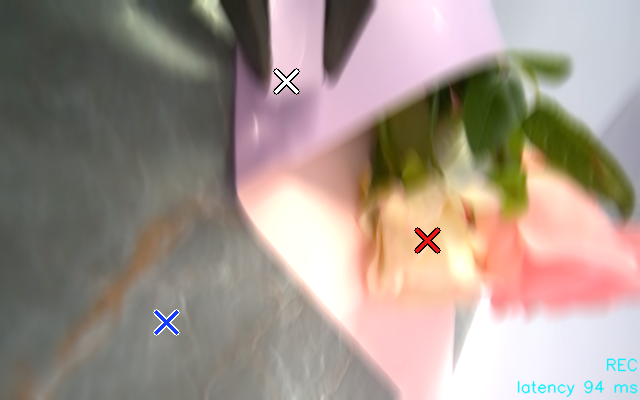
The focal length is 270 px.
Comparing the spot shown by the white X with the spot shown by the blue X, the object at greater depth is the spot shown by the white X.
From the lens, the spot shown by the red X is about 11 cm away.
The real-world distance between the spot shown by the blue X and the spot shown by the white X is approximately 8 cm.
